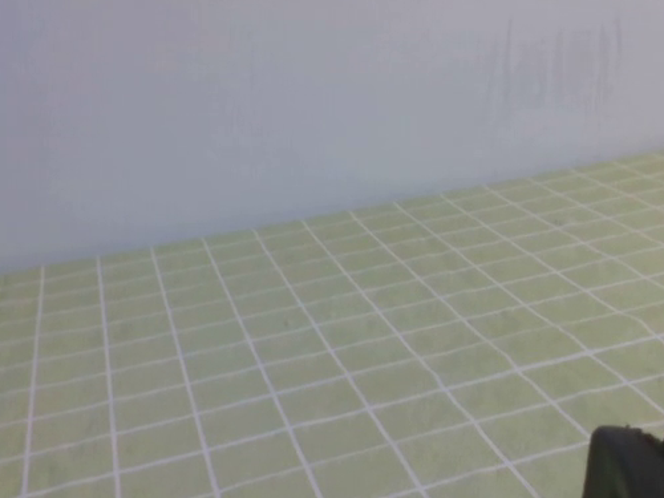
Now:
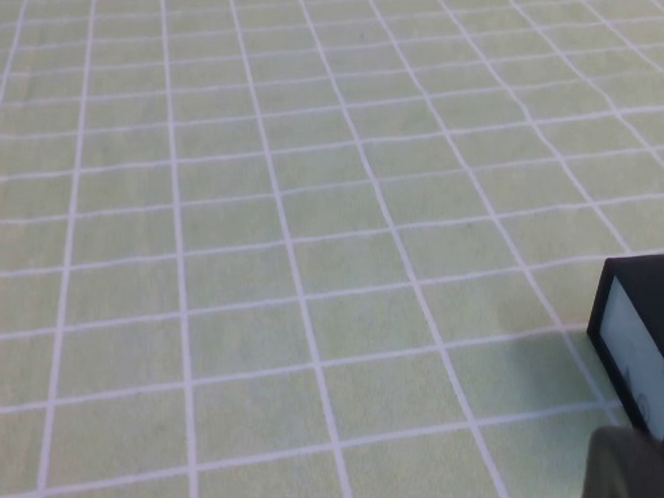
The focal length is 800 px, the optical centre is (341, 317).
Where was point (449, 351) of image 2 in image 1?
out of view
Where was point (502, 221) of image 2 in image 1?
[428, 492]
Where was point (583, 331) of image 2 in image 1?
out of view
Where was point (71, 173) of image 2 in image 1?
out of view
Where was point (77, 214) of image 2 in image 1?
out of view
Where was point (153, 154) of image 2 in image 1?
[97, 468]
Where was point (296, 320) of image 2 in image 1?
out of view
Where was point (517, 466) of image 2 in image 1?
out of view
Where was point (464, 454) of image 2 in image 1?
out of view
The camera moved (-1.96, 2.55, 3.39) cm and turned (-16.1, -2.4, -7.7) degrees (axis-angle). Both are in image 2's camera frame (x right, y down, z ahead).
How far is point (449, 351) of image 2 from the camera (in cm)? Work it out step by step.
Match in image 1: out of view, so can't triangulate
Depth ≈ 32.0 cm
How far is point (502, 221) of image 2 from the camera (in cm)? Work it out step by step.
Match in image 1: (428, 492)
Lens distortion: small
With the camera's turn undone = (428, 492) rotated by (16.1, 2.4, 7.7) degrees = (451, 277)
Shift in y = 277 - 221 = 56 px
Pixels from centre = 277 - 317 = -40 px
Depth = (focal length * move down - pixels from centre * move ahead) / shift = (800 * 2.55 - (-40) * 3.39) / 56 = (2040 - (-135.6)) / 56 = 2175.6 / 56 = 38.9 cm
